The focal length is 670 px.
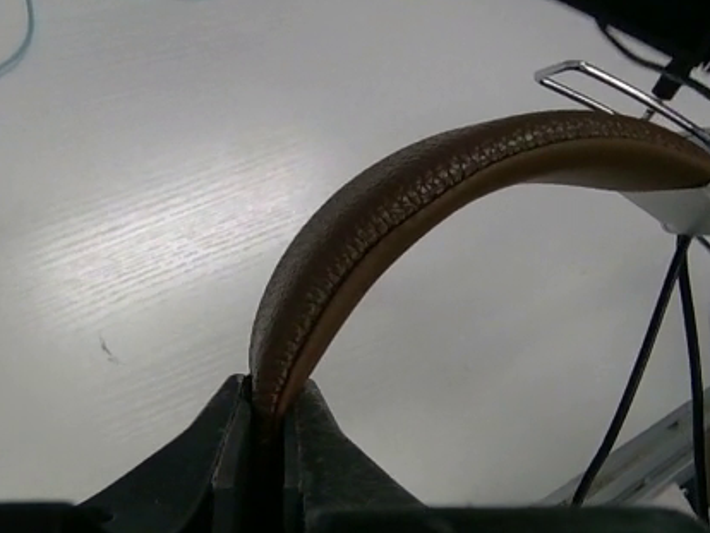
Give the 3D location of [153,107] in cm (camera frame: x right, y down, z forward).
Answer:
(-12.0, -9.4, 39.6)

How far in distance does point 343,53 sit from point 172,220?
0.562 ft

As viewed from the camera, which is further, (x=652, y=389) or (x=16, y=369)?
(x=652, y=389)

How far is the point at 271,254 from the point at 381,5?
0.209m

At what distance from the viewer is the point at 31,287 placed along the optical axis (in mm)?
337

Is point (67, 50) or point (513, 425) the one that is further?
point (513, 425)

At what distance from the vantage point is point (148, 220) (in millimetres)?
373

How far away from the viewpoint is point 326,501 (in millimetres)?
78

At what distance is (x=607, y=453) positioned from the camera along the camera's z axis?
436 mm

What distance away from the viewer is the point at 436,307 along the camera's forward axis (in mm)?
427

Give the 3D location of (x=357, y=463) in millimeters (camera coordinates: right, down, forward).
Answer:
(0, 27, 92)

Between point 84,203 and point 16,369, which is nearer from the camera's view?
point 16,369

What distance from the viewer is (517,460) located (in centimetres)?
41.3

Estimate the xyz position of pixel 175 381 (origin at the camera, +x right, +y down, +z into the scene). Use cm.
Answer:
(-9.6, 6.2, 35.0)

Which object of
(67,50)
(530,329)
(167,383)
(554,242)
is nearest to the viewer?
(167,383)

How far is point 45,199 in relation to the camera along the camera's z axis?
35.4cm

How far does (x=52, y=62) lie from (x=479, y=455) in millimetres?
341

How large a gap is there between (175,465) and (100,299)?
0.926 feet

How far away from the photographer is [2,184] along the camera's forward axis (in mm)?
347

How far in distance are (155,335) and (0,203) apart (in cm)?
10.8

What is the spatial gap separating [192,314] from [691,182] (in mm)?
277

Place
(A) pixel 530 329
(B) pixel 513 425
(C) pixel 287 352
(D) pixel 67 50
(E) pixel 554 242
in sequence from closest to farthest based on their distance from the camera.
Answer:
(C) pixel 287 352 → (D) pixel 67 50 → (B) pixel 513 425 → (A) pixel 530 329 → (E) pixel 554 242

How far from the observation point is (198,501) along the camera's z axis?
2.96 inches
